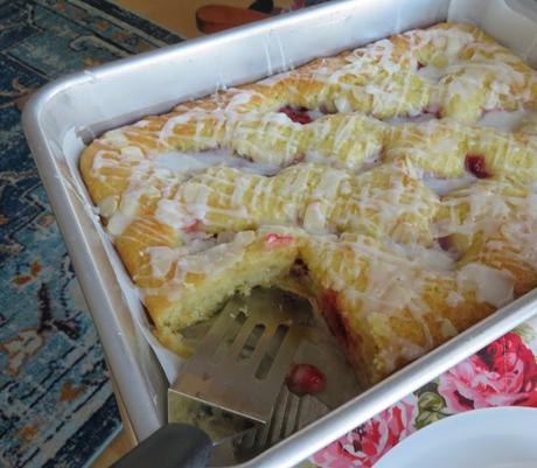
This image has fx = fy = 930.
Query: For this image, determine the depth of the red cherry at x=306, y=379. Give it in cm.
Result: 52 centimeters
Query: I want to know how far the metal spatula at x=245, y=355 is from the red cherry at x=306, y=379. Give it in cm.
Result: 4 centimeters
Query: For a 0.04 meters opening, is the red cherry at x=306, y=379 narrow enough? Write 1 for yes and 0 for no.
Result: 1
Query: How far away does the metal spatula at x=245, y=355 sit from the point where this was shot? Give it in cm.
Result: 51 centimeters
